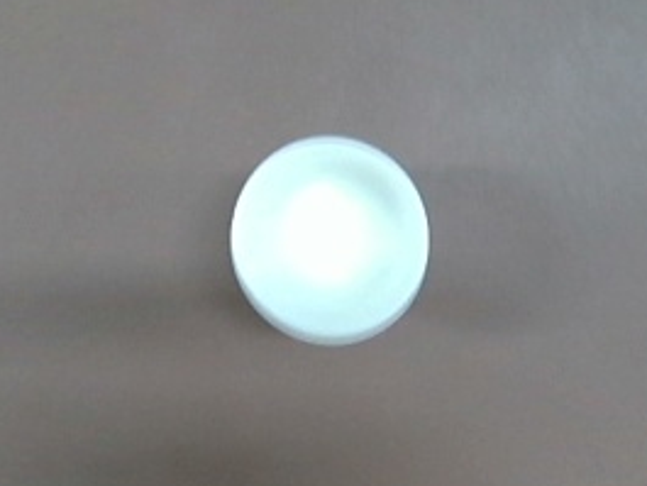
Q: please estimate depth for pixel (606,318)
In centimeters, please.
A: I'd say 43.4 cm.
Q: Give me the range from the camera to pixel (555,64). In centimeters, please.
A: 43.0 cm or so.
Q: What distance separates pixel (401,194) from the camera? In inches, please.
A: 14.9 in from the camera.
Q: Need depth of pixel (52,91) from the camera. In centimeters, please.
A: Pixel (52,91) sits about 45.6 cm away.
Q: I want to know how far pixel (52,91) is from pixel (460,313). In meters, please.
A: I'd say 0.219 m.
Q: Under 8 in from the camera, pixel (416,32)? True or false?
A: False.
